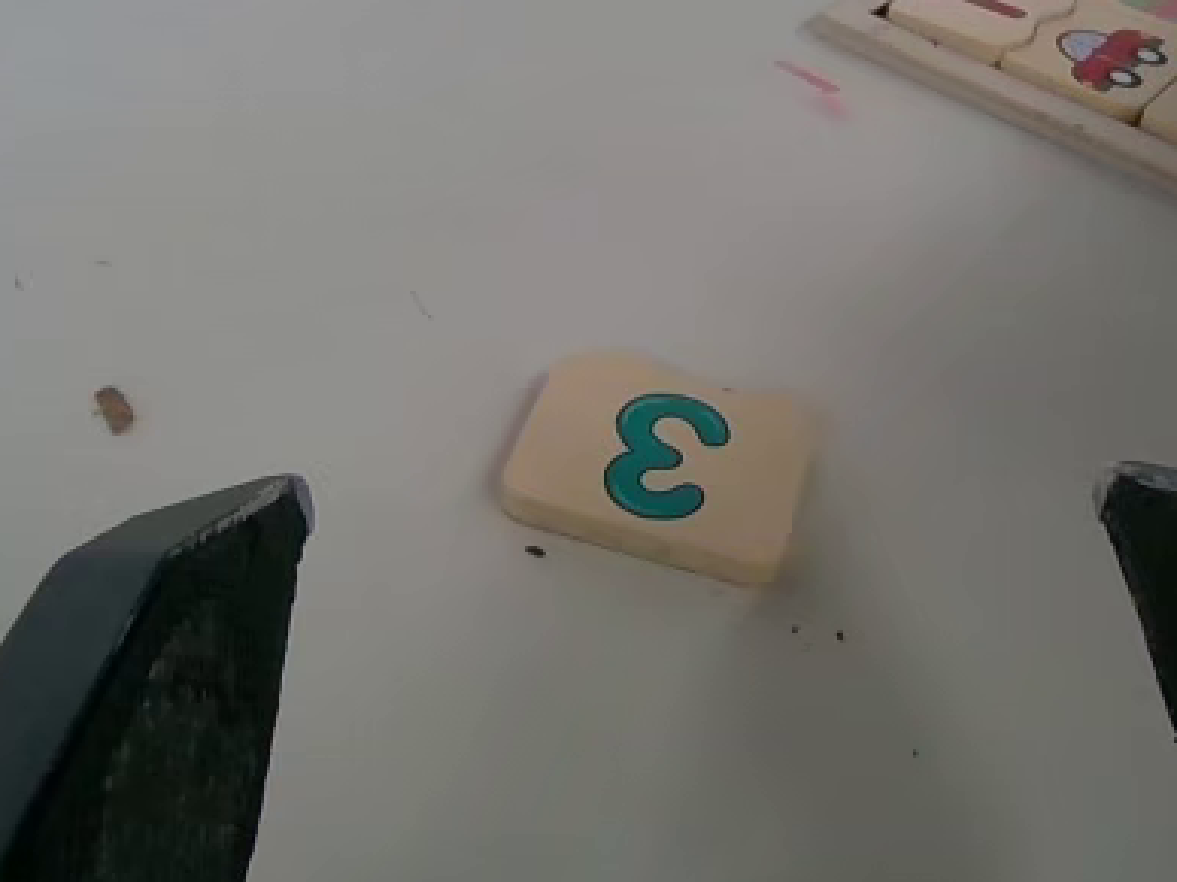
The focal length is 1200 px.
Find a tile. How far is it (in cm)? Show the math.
Position in the image: (647, 462)
Edge pixels: (525, 424), (797, 499)
Apparent span = sqrt((797 - 525)**2 + (499 - 424)**2) = 282 px
Physical span ~ 3.5 cm
Distance from the camera = focal length * physical span / apparent span = 1200 * 3.5 / 282 = 14.9 cm
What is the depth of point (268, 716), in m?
0.09
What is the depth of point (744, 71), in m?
0.23
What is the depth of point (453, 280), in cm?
17.5
